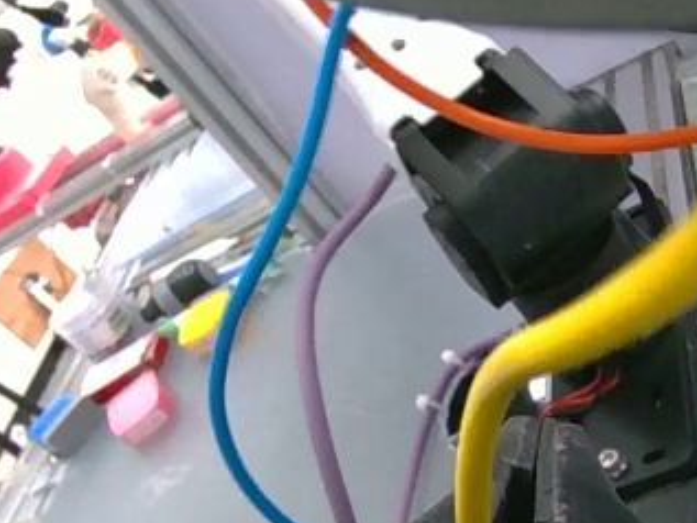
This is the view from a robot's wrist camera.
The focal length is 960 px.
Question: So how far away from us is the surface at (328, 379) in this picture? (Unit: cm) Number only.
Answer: 61.9

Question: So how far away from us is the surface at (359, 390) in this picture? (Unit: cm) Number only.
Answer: 58.6

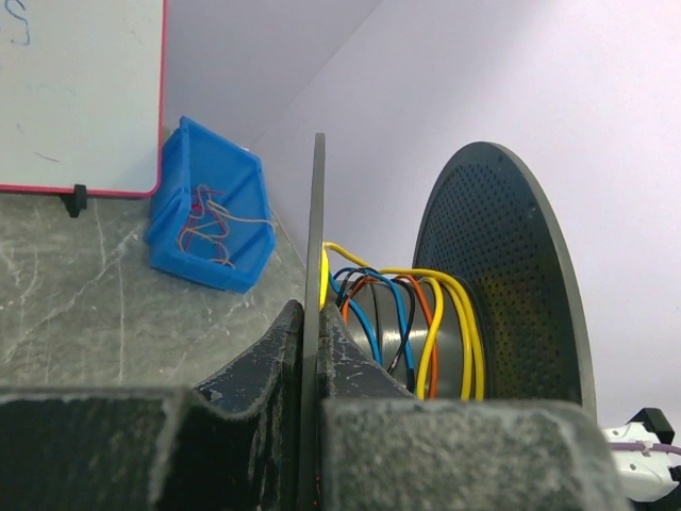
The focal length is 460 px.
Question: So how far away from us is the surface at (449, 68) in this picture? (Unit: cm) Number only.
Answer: 79.9

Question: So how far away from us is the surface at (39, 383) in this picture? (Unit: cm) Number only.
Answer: 44.3

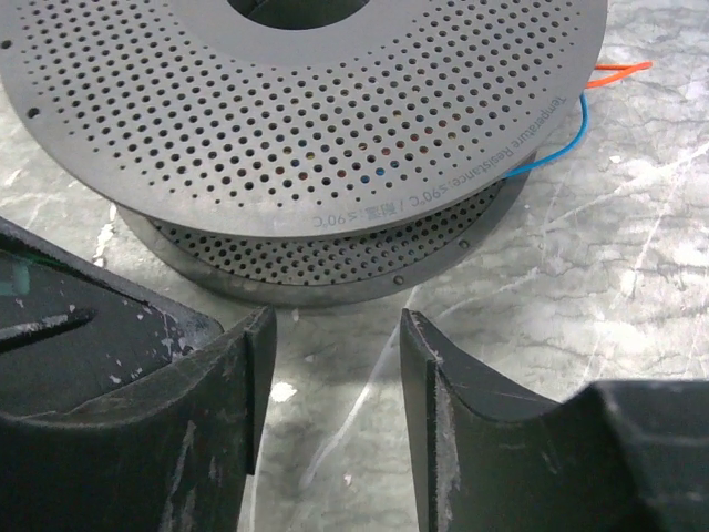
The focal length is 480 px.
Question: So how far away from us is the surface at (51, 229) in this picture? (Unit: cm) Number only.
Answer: 19.8

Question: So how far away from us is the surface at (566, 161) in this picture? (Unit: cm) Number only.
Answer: 20.9

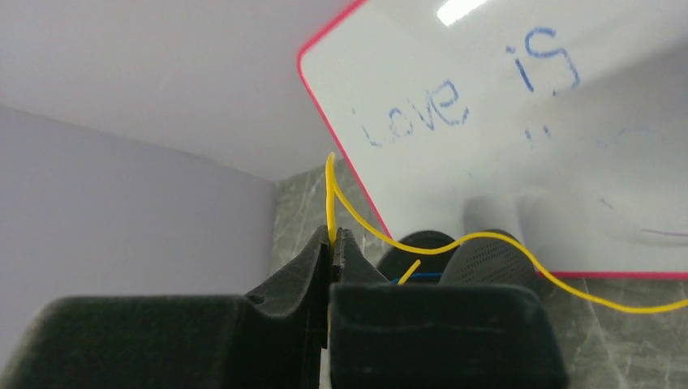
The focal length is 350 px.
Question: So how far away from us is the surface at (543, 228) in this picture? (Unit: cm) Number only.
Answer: 30.5

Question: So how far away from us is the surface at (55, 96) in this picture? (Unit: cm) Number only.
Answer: 49.5

